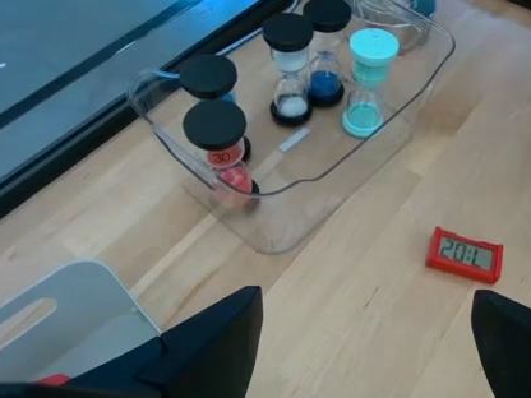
Prompt: A horizontal line sweeps up the photo from the bottom edge. Which of the red clock or the sand timer located at (x=327, y=74) does it touch first?
Options: the red clock | the sand timer
Response: the red clock

Prompt: Suppose the sand timer located at (x=327, y=74) stays put and the red clock gets nudged away from it. Seen from the camera, does the red clock slide left or right?
Options: right | left
Response: right

Prompt: If someone blew on the blue-sand timer located at (x=372, y=44) from the side facing the middle of the photo, which way would it drift in the image, left or right?
Options: left | right
Response: right

Prompt: Is the left half of the image free of the red clock?
Options: yes | no
Response: yes

Prompt: With y pointing up, when moving the mouse from the red clock to the blue-sand timer located at (x=372, y=44), is the vertical offset positive or negative?
Options: positive | negative
Response: positive

